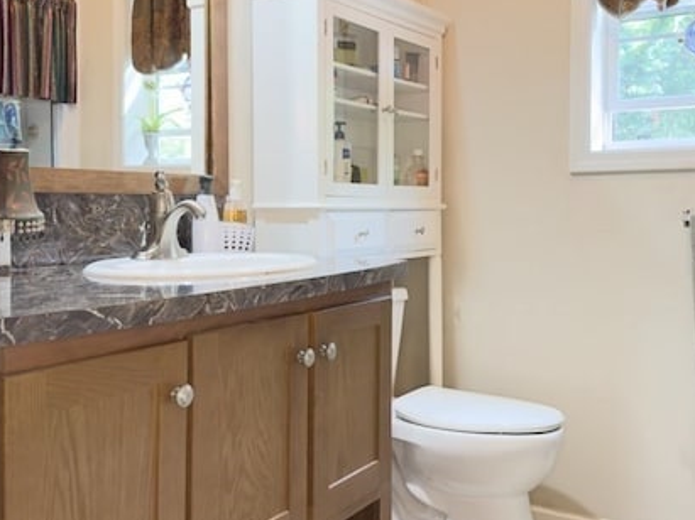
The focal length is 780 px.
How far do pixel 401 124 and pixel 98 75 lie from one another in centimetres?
103

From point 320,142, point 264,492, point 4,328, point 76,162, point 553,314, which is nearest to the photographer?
point 4,328

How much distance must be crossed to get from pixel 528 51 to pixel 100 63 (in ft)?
4.45

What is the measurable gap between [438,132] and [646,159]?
665 millimetres

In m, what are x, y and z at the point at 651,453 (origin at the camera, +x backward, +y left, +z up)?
(-2.35, -0.92, -0.58)

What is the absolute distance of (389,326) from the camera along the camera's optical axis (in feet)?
5.48

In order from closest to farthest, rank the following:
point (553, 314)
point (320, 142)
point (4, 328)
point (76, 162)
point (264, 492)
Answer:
point (4, 328) < point (264, 492) < point (76, 162) < point (320, 142) < point (553, 314)

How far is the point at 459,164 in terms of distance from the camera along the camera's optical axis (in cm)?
263

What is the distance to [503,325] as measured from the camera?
8.42 ft

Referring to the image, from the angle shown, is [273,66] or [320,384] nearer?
[320,384]

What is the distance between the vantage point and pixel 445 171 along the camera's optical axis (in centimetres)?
266

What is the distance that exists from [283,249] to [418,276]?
731 mm

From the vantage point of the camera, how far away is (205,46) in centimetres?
202

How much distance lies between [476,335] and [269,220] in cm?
88

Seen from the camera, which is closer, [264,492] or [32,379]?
[32,379]

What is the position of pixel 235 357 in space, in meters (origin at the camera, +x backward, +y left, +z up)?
(-1.23, 0.17, -0.15)

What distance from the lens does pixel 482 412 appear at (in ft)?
7.00

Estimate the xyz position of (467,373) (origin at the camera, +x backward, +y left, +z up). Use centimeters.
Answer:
(-264, -41, -39)

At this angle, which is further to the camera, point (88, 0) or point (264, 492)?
point (88, 0)

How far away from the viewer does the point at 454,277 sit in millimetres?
2653

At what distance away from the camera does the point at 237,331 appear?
4.03ft

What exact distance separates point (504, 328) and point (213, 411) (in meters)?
1.55

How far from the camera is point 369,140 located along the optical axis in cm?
232
